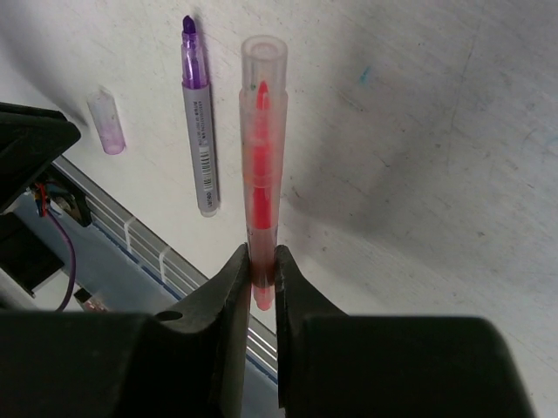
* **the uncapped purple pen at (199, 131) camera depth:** 6.0 in
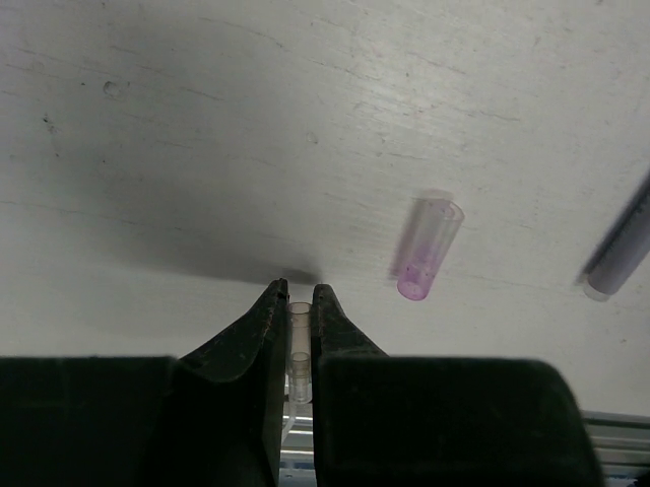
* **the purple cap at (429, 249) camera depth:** 5.4 in
